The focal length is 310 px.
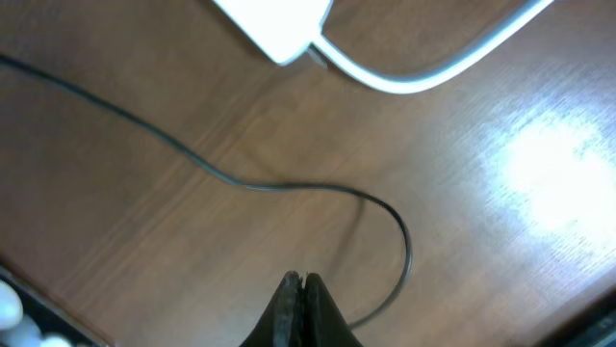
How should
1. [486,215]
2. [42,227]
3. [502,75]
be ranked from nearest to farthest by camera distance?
[502,75] < [486,215] < [42,227]

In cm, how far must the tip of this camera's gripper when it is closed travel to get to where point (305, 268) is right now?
18.8

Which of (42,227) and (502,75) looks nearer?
(502,75)

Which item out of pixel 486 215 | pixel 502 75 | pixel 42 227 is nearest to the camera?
pixel 502 75

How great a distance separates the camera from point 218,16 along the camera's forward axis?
23.8 cm

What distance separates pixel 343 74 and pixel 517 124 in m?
0.141

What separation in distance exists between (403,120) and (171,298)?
261mm

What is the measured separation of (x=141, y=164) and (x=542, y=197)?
13.15 inches

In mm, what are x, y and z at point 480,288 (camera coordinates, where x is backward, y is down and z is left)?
(-270, 101, -153)

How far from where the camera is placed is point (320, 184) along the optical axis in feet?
0.851

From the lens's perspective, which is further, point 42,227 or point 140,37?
point 42,227

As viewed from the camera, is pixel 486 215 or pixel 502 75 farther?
pixel 486 215

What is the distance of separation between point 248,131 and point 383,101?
10.9cm

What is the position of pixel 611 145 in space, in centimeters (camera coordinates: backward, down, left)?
(-24.0, -2.1, -23.7)

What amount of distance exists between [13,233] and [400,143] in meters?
0.358

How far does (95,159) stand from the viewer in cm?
26.7

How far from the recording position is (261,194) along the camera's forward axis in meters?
0.264

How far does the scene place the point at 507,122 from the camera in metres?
0.241

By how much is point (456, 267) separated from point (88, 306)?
1.130 feet

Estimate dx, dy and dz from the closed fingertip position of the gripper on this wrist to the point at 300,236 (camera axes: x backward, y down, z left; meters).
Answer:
(-0.175, 0.020, 0.004)

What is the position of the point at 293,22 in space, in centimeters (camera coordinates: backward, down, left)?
(-21.3, -10.2, 0.8)

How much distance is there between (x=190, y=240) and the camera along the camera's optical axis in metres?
0.277

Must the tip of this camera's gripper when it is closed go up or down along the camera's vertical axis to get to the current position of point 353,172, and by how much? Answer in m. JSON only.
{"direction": "up", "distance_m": 0.035}

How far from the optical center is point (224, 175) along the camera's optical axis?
0.861 ft

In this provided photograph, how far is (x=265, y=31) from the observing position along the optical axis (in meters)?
0.215

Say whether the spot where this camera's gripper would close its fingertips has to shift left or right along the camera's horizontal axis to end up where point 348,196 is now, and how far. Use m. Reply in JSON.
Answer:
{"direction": "right", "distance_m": 0.036}

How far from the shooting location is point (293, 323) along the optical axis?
0.213 ft
